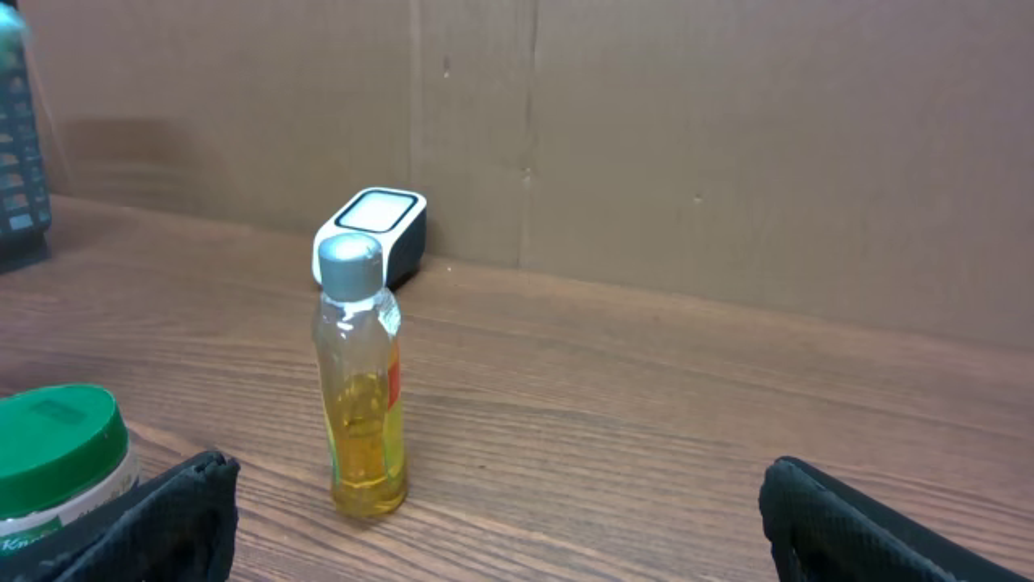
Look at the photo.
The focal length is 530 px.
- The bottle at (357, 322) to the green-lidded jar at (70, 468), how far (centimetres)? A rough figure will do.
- ~14 centimetres
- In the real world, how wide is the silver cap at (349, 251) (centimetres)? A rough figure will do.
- ~3 centimetres
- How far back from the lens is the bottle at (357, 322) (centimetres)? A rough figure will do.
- ~26 centimetres
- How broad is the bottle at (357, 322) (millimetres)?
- ~40 millimetres
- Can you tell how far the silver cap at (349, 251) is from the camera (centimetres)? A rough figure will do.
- ~25 centimetres
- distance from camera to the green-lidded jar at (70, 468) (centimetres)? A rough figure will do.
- ~23 centimetres
